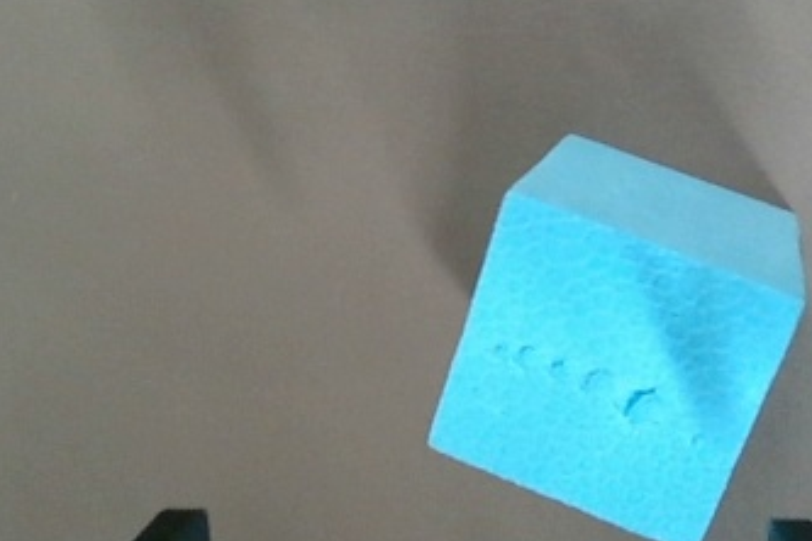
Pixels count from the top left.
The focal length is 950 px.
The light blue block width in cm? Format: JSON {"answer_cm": 5.9}
